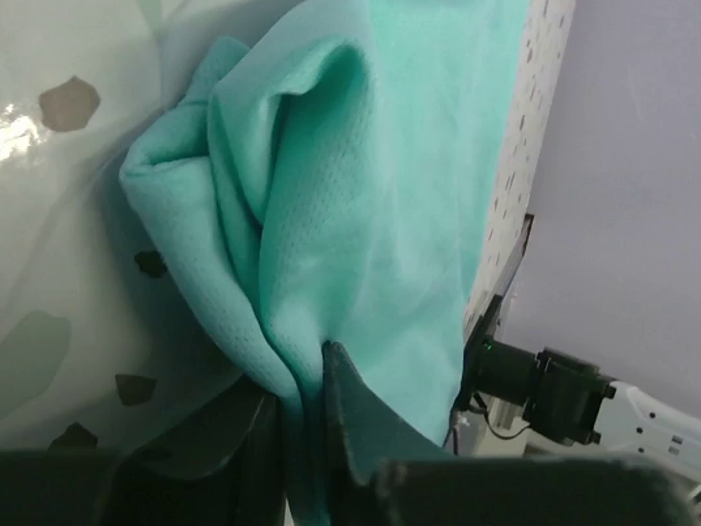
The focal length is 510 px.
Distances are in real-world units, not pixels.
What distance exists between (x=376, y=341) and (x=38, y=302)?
0.119 meters

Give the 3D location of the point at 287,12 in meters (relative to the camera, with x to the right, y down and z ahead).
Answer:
(-0.015, -0.058, 0.117)

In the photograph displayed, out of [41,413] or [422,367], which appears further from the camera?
[422,367]

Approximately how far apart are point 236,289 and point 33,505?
0.072 meters

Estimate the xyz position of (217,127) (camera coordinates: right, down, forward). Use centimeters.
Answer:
(-2.5, -2.6, 9.5)

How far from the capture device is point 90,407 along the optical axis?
97 mm

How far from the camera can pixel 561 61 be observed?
2.043 feet

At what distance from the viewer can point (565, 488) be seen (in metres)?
0.033

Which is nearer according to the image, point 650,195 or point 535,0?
point 535,0

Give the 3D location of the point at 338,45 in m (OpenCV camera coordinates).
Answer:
(-0.002, -0.044, 0.102)

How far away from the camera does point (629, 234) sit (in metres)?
0.739

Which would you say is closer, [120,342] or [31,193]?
[31,193]

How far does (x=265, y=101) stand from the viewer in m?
0.094

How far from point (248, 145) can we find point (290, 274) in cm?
2.8

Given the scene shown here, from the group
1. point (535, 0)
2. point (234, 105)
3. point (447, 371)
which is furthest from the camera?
point (535, 0)

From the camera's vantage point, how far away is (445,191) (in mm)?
221

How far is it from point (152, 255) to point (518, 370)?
0.517 m

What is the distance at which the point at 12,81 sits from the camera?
0.068m

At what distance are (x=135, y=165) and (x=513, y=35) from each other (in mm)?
238

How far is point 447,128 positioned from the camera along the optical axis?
206 millimetres

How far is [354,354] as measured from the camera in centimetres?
16.2

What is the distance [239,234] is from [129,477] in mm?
69

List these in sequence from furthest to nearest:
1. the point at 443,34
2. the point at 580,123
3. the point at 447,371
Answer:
1. the point at 580,123
2. the point at 447,371
3. the point at 443,34
